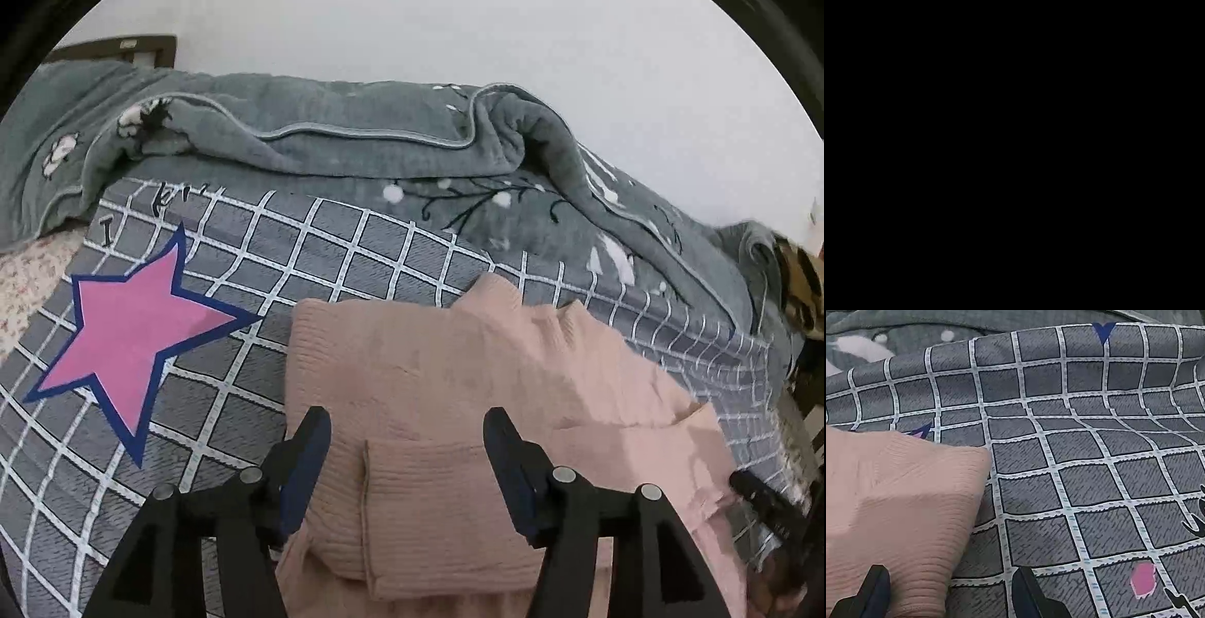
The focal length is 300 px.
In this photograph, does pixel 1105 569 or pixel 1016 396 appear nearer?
pixel 1105 569

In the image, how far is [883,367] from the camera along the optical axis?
26.8 cm

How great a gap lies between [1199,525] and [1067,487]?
9.4cm

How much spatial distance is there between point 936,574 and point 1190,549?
14.4 centimetres

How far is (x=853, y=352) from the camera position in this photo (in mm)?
281

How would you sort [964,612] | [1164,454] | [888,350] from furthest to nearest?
[888,350] → [1164,454] → [964,612]

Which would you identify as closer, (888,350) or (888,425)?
(888,425)

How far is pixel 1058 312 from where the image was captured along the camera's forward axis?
280mm

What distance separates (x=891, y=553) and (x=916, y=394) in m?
0.198

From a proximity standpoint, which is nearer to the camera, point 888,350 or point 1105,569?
point 1105,569

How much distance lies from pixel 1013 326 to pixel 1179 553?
247mm

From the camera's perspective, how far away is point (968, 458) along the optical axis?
187mm

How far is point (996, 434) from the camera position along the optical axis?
0.240m

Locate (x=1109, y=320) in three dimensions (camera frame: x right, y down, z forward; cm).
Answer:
(10.1, -14.6, 27.5)

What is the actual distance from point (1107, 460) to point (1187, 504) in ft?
0.218

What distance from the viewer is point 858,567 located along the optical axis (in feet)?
0.377

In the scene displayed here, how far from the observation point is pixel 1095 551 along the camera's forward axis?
15.3 cm

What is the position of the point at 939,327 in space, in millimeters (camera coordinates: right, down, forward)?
(-74, -149, 295)

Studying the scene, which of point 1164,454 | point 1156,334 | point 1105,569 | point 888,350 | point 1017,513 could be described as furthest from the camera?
point 888,350

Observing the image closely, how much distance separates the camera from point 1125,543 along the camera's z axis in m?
0.157

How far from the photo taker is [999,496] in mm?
186

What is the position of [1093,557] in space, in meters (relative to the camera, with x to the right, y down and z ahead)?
(0.042, 0.047, 0.149)

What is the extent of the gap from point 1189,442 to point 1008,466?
16.1 cm
